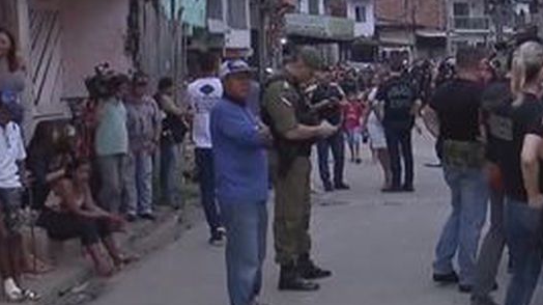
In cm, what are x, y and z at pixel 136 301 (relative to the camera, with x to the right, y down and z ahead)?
(-101, 111, 1081)

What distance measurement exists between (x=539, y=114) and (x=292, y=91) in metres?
3.44

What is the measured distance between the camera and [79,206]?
11.5 m

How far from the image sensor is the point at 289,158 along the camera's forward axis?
1060 cm

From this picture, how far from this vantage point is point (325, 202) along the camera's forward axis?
18.0 m

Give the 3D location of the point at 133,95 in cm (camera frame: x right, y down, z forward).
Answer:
(-138, -57, 1455)

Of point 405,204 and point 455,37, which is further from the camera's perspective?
point 455,37

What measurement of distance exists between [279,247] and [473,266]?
1.52 m

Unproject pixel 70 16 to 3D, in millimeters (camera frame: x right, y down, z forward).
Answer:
(-2710, -1846, 19728)

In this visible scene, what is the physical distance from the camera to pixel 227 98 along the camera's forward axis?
944cm

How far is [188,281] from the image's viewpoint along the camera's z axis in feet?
38.0

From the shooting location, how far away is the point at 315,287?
1099 centimetres

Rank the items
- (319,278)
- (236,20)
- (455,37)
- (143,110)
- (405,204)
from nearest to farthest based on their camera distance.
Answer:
1. (319,278)
2. (143,110)
3. (405,204)
4. (236,20)
5. (455,37)

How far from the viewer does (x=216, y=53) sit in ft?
50.3

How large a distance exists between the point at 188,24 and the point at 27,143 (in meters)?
11.5

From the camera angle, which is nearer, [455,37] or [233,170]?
[233,170]

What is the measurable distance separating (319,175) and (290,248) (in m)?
9.55

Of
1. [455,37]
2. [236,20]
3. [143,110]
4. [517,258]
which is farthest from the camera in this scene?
[455,37]

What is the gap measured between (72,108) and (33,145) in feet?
18.2

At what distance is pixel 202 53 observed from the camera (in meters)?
15.0

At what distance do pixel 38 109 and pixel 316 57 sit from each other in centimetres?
697

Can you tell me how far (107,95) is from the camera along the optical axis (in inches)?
519

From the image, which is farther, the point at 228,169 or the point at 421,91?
the point at 421,91
